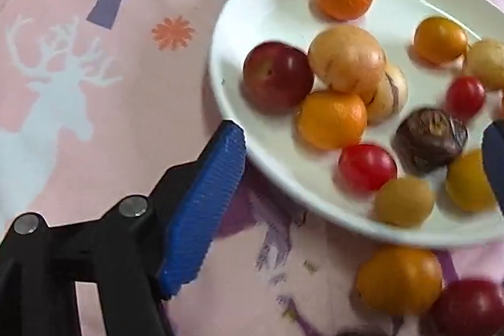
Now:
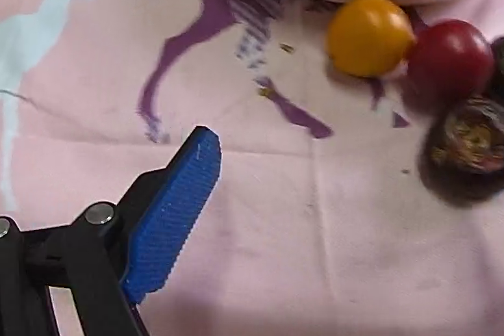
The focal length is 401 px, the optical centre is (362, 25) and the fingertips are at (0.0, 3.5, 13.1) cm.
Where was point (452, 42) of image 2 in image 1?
[478, 300]
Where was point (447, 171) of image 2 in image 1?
out of view
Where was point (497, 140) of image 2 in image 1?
out of view
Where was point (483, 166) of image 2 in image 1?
out of view
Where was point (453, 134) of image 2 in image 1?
out of view
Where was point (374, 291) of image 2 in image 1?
out of view
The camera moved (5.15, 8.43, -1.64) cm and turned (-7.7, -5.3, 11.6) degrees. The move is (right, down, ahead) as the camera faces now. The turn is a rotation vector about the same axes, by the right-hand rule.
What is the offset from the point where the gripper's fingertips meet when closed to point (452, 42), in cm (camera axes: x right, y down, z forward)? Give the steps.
Match in image 1: (478, 300)
Lens distortion: too large to triangulate
Depth: about 16.5 cm
Right of the camera = (x - centre x) * depth / focal length = (452 - 362) * 16.5 / 401 = 3.7 cm
Down from the camera = (y - centre y) * depth / focal length = (42 - 25) * 16.5 / 401 = 0.7 cm
From the fingertips = (right, down, depth) - fingertips = (3.7, 0.7, 16.5) - (0.0, 3.5, 13.1) = (3.7, -2.8, 3.4) cm
Would the fingertips close on that exact spot? no
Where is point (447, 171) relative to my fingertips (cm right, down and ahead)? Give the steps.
Match in image 1: out of view, so can't triangulate
Depth: about 14.3 cm
Right of the camera: about 3.2 cm
Down from the camera: about 5.5 cm
From the fingertips = (right, down, depth) - fingertips = (3.2, 5.5, 14.3) - (0.0, 3.5, 13.1) = (3.2, 2.0, 1.2) cm
Would the fingertips close on that exact spot? no
